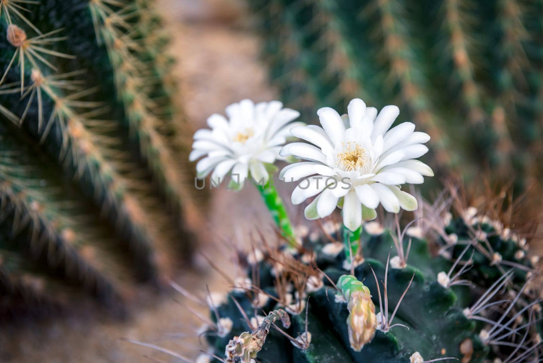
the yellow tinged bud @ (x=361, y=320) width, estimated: 1 cm.
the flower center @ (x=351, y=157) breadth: 1 cm.
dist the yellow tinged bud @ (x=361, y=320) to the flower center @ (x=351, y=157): 6 cm.
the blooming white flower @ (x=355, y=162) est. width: 5 cm.
